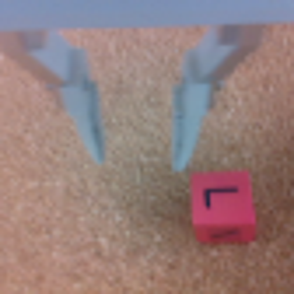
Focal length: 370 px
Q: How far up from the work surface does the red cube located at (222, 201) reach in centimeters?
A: 4 centimeters.
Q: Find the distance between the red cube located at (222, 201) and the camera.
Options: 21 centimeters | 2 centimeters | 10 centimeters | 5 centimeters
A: 21 centimeters
